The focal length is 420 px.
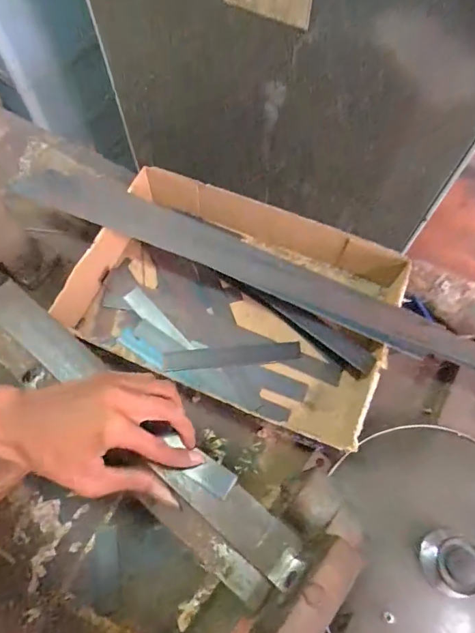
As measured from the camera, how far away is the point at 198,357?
1.664 ft

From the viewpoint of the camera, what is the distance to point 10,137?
0.655 metres

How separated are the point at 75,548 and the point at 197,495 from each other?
178 mm

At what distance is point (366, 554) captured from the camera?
0.412 metres

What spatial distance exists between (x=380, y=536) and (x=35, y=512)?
0.355 m

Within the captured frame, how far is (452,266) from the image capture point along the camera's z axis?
146.5 cm

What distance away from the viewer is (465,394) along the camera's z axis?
1.631 feet

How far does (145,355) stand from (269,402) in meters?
0.158

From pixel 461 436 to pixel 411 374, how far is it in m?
0.084

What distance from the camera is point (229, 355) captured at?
0.509 meters

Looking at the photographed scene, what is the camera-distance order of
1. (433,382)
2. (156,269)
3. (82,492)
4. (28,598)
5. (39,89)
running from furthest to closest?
1. (39,89)
2. (156,269)
3. (433,382)
4. (28,598)
5. (82,492)

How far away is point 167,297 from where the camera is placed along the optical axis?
0.541 metres

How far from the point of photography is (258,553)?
0.339m

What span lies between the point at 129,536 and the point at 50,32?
966 mm

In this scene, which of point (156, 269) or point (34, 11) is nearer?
point (156, 269)

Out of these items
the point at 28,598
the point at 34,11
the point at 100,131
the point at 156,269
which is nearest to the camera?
the point at 28,598

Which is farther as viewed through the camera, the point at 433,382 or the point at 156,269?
the point at 156,269

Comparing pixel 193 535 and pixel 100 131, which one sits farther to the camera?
pixel 100 131

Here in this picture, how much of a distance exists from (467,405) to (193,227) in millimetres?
388

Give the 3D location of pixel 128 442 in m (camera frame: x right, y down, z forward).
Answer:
(-0.080, 0.093, 0.308)

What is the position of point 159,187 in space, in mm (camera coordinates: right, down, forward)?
(-99, -163, 535)

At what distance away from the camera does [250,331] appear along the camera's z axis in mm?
525

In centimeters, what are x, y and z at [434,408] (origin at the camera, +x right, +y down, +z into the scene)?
(22.7, 10.7, 49.2)
